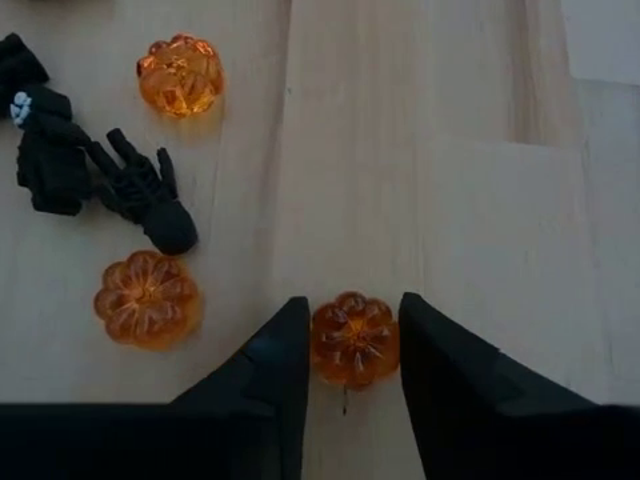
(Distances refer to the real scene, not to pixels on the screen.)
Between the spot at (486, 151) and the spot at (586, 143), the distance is 34 millimetres.
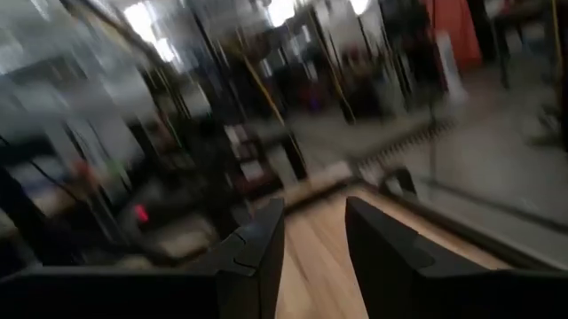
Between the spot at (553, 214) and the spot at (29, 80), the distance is 4419 millimetres.
